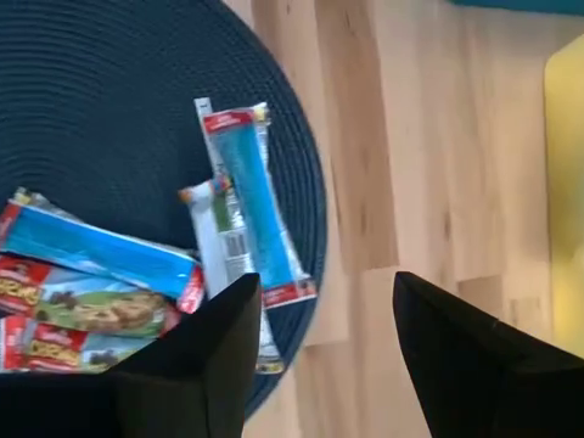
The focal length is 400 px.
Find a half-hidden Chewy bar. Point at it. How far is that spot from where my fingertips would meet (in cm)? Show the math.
Where the fingertips would meet: at (327, 287), depth ≈ 10.9 cm
Half-hidden Chewy bar: at (77, 299), depth ≈ 23.8 cm
Ahead = object depth - fingertip depth = 23.8 - 10.9 = 12.9 cm
Right of the fingertips ≈ -13.9 cm
Down from the fingertips ≈ 3.0 cm
Total distance = sqrt(ahead^2 + right^2 + down^2) = sqrt(12.9^2 + (-13.9)^2 + 3.0^2) = 19.2 cm
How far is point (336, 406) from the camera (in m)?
0.287
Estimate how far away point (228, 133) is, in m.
0.246
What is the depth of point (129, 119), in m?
0.257
